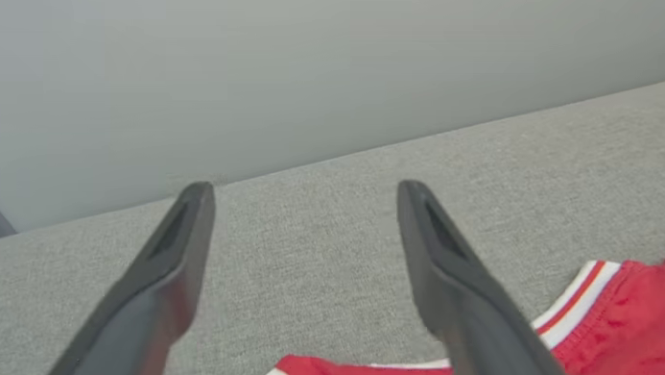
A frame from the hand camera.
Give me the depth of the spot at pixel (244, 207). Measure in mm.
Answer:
About 315 mm.
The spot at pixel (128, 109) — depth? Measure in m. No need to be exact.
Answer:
Somewhere near 0.50 m.
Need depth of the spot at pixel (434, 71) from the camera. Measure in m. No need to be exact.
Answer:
Looks like 0.55 m.
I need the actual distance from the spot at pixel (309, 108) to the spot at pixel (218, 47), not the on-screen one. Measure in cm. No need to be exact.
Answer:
The distance is about 13 cm.
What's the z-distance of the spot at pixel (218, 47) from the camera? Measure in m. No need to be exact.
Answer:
The spot at pixel (218, 47) sits about 0.47 m away.
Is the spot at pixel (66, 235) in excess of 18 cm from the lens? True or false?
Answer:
True.
